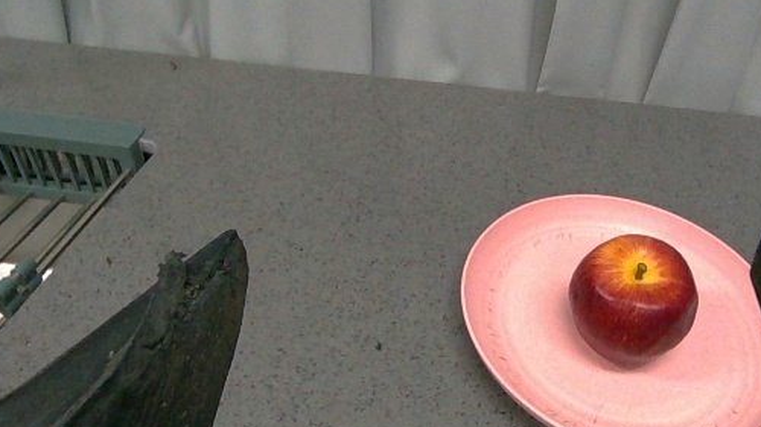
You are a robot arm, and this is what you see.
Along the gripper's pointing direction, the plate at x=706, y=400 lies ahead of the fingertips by 18 cm.
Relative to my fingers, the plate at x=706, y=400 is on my right.
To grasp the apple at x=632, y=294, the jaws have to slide right.
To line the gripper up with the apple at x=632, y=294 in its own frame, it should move 11 cm right and 20 cm down.
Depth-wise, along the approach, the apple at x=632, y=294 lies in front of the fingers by 20 cm.
